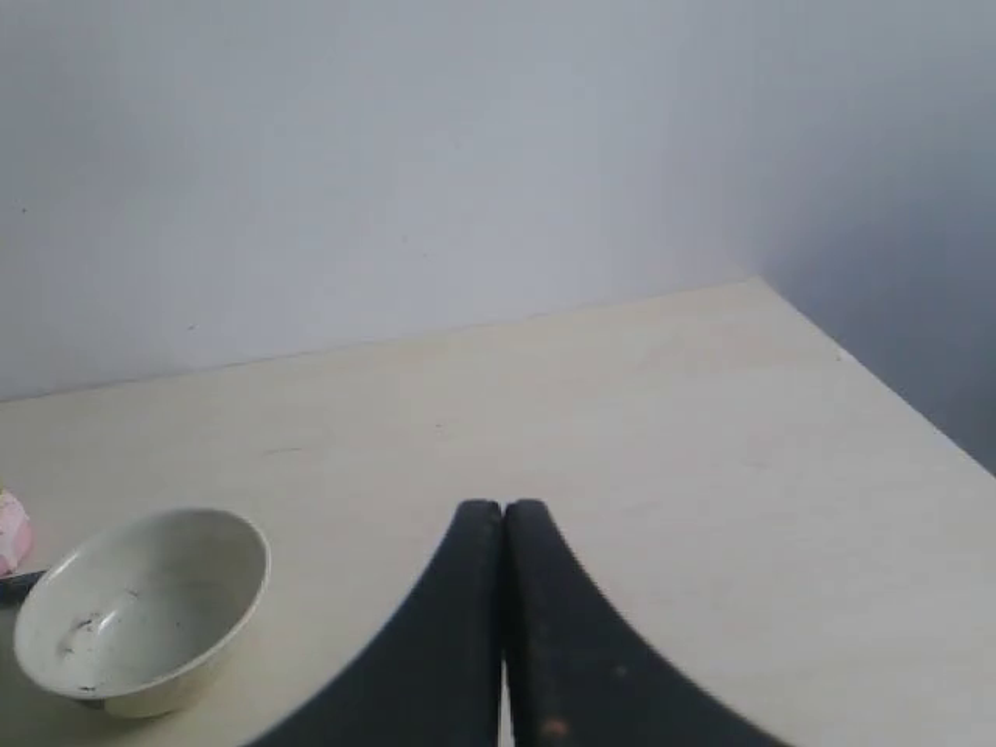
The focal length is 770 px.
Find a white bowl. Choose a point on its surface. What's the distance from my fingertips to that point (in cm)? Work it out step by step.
Where the fingertips would meet: pixel (505, 558), depth: about 12.0 cm
White bowl: pixel (142, 609), depth: about 44.7 cm
Forward = object depth - fingertip depth = 44.7 - 12.0 = 32.7 cm
Right of the fingertips: about -20.5 cm
Down from the fingertips: about 12.0 cm
Distance = sqrt(forward^2 + right^2 + down^2) = sqrt(32.7^2 + (-20.5)^2 + 12.0^2) = 40.4 cm
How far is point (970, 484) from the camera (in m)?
0.50
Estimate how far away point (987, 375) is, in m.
0.89
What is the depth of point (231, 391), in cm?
65.3
